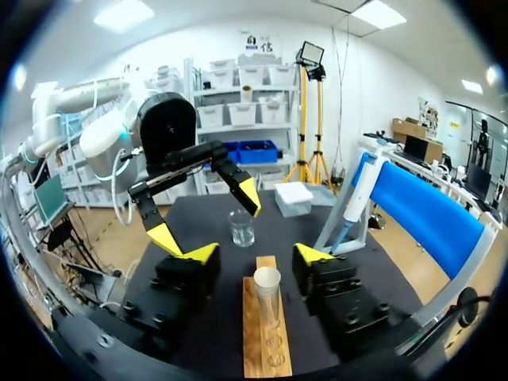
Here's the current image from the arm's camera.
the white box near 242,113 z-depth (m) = 1.56
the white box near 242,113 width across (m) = 0.25
